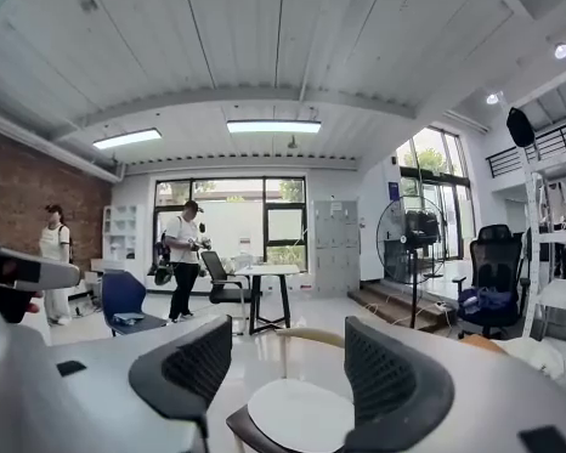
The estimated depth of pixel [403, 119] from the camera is 2.56 m.
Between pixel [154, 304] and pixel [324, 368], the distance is 3.56 m.
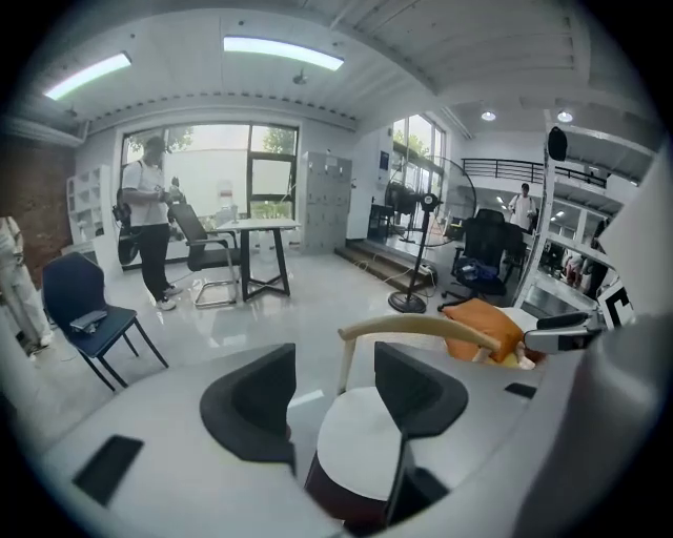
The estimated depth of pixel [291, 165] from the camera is 3.50 m.
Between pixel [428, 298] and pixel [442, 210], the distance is 7.18 m.
